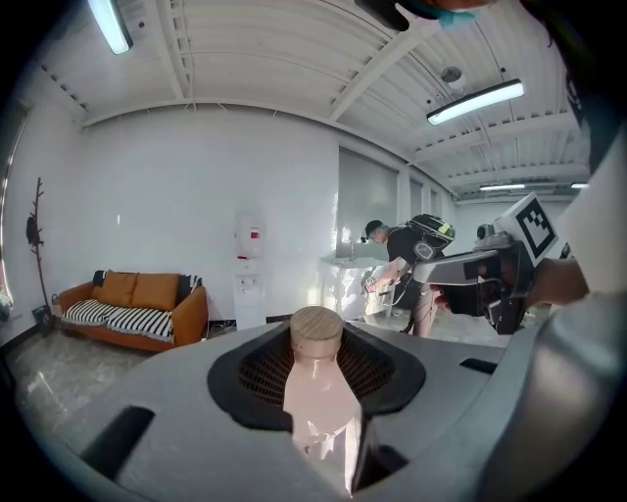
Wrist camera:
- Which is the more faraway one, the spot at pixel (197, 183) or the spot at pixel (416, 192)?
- The spot at pixel (416, 192)
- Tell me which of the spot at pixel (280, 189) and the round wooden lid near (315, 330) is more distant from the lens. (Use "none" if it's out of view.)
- The spot at pixel (280, 189)
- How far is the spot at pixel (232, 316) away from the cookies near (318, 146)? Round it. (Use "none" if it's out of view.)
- none
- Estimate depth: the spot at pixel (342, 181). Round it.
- Roughly 2.1 m
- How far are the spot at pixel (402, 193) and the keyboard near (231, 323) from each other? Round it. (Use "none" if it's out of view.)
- none
